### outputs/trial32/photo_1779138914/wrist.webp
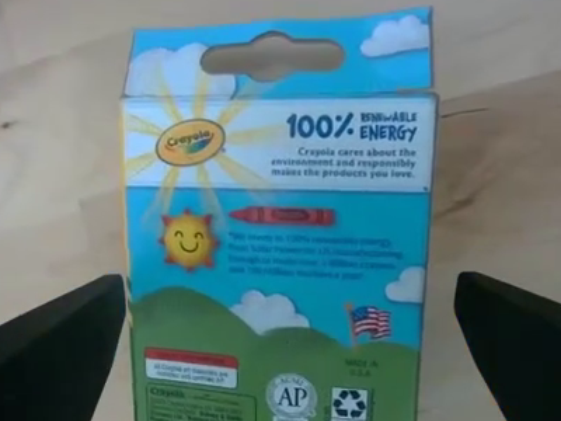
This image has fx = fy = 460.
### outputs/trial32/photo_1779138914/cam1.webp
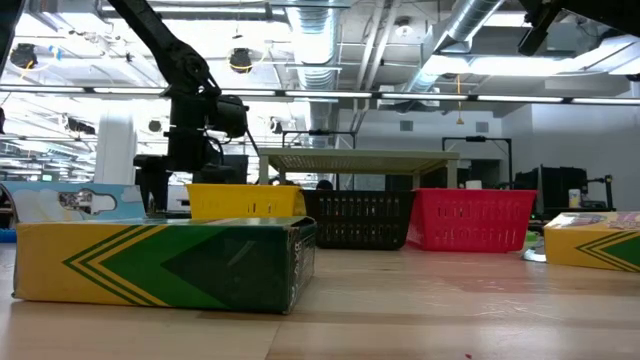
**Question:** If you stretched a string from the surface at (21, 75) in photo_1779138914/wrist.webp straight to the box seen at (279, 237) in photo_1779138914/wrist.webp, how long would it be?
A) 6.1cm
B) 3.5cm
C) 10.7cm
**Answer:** C

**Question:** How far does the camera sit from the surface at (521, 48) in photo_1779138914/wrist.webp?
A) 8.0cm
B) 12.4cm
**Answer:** B

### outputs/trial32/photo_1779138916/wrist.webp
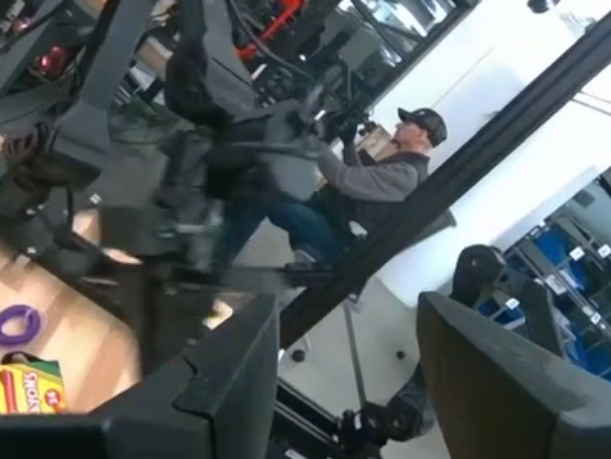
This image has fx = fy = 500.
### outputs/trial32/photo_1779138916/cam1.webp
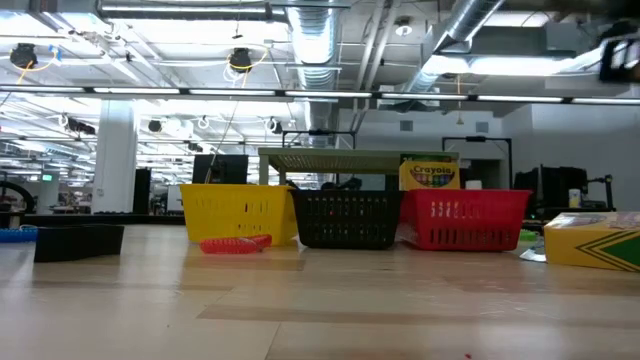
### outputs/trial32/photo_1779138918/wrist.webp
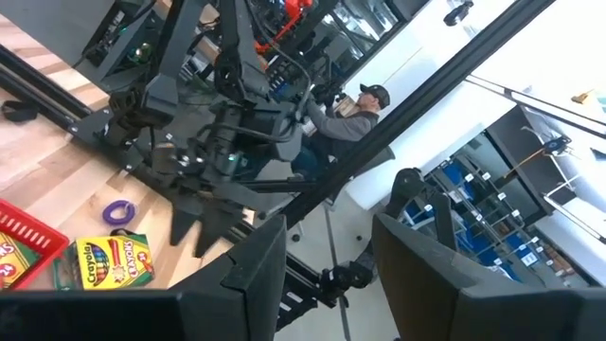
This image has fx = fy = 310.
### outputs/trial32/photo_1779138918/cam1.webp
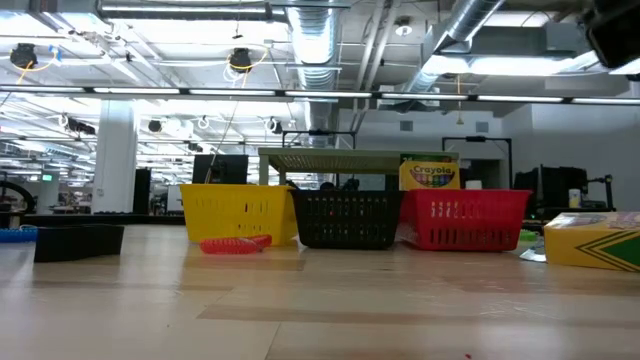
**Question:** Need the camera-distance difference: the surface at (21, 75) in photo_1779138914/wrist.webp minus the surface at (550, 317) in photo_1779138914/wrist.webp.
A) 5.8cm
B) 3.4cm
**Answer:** A

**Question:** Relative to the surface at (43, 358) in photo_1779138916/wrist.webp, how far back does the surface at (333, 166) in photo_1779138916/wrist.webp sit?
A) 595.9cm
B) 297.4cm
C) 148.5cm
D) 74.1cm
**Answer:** C

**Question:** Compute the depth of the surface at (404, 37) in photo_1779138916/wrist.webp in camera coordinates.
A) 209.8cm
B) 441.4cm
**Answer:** B

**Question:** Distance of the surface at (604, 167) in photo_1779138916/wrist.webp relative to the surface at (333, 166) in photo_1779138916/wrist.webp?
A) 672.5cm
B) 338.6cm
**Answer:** B

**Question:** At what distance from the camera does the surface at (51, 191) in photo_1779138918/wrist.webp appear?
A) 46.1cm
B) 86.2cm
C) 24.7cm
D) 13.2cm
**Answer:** A

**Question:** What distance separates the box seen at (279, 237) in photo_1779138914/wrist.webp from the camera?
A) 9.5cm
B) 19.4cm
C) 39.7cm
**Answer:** A

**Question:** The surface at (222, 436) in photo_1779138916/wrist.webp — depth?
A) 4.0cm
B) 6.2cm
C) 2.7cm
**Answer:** B

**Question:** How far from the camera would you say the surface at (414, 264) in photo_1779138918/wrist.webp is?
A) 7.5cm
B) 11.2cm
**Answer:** A

